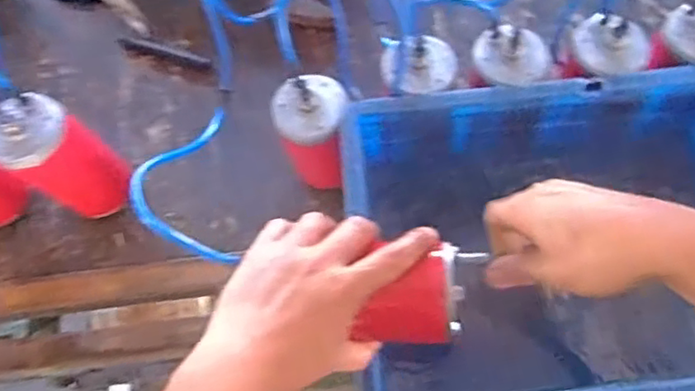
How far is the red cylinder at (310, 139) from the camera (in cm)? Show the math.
Endpoints: (313, 74), (314, 189)
Physical size ≈ 12.1 cm
Apparent size = √((314 − 313)² + (189 − 74)²) = 115 px
Focal length ≈ 610 px
Distance = focal length × physical size ÷ apparent size = 610 × 12.1 ÷ 115 = 64.2 cm
